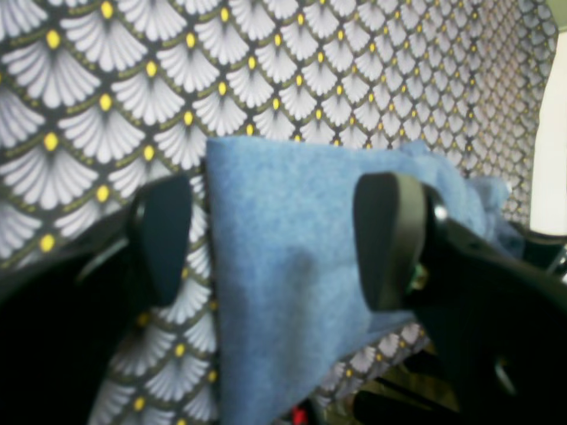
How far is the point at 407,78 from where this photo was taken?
29.4 cm

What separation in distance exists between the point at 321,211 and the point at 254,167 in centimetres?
4.8

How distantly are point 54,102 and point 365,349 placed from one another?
10.18 inches

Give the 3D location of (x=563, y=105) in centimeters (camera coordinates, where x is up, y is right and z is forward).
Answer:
(21.9, 57.0, 66.1)

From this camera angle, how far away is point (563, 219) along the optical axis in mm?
679

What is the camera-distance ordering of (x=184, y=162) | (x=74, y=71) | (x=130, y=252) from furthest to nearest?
(x=184, y=162) → (x=74, y=71) → (x=130, y=252)

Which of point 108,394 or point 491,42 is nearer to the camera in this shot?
point 108,394

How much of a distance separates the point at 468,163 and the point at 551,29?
1.450 feet

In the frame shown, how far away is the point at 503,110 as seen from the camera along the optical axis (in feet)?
1.491

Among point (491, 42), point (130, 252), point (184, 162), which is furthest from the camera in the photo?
point (491, 42)

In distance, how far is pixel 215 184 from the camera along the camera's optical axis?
0.162 m

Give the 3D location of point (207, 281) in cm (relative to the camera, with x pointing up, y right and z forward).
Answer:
(-3.7, -4.1, 16.9)

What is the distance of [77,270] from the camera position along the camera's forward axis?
2.57 inches

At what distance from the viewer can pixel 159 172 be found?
0.152 meters

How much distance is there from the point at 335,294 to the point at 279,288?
41 millimetres

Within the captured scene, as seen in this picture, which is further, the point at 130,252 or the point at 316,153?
the point at 316,153

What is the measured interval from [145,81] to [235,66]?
0.054 meters

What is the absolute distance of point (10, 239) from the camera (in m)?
0.116

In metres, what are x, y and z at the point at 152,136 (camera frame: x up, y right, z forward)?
(0.036, -0.062, 0.150)

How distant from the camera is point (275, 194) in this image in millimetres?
169

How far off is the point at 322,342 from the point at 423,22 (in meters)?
0.308

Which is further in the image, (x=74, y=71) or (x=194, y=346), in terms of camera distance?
(x=194, y=346)

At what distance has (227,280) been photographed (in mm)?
162
